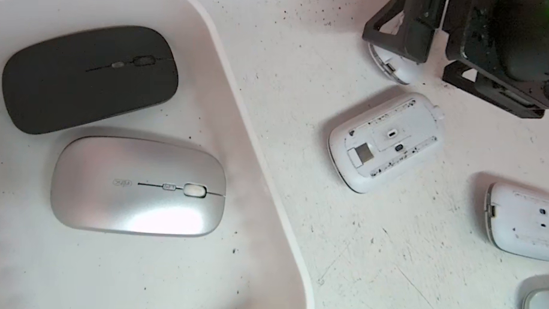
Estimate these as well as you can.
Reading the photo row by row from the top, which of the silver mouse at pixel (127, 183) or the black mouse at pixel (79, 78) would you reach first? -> The black mouse.
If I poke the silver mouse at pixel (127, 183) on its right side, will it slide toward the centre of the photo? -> No.
